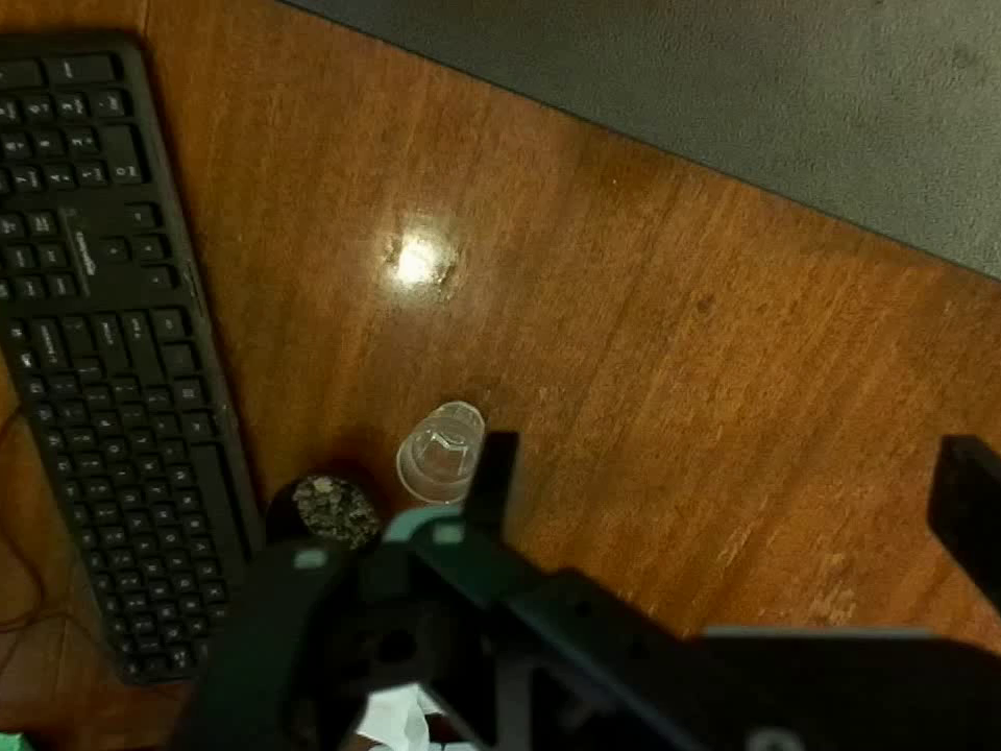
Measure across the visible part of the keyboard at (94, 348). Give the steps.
Physical size ≈ 13.5 cm
Endpoints: (10, 371), (210, 319)
Size in pixels = √((210 - 10)² + (371 - 319)²) = 207 px
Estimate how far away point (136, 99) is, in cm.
44.1
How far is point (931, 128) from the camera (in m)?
1.123
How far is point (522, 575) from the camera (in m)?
0.100
